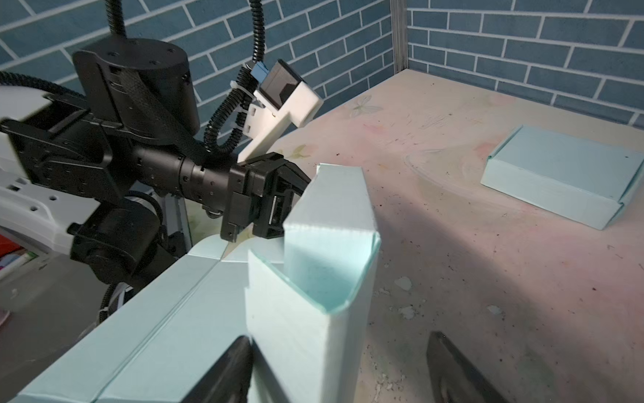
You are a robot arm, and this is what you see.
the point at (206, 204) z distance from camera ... 25 cm
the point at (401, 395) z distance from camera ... 24 cm
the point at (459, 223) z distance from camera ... 35 cm
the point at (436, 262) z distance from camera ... 32 cm
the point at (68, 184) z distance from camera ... 23 cm
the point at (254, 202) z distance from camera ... 22 cm
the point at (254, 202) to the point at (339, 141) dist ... 40 cm
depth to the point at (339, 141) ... 58 cm
